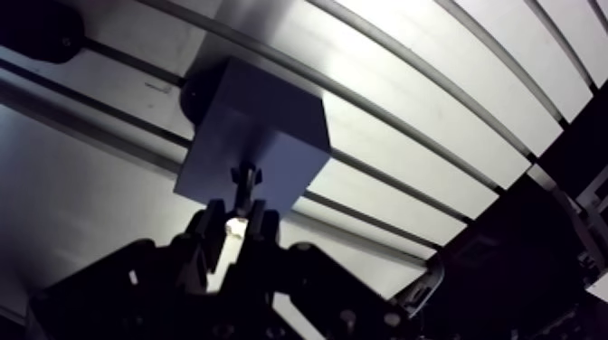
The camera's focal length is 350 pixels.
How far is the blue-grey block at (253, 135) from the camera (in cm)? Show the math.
Physical span: about 7.7 cm
Edges: (196, 127), (329, 147)
Apparent span = sqrt((329 - 196)^2 + (147 - 127)^2) = 134 px
Depth = focal length * physical span / apparent span = 350 * 7.7 / 134 = 20.1 cm
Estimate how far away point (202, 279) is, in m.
0.134
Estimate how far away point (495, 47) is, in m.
0.228
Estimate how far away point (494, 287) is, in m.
2.317
